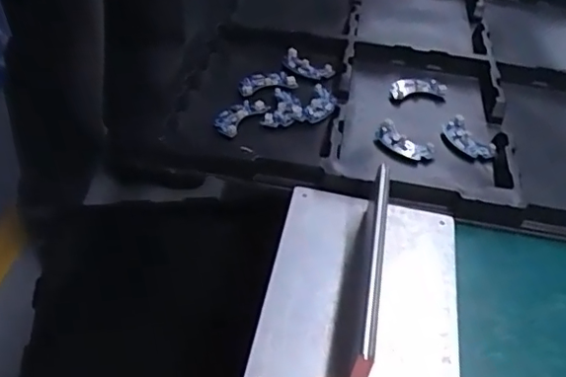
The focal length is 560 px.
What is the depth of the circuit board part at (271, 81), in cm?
62.3
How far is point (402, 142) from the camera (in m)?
0.556
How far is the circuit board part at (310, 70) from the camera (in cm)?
66.1
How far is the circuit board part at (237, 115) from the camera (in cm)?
58.1
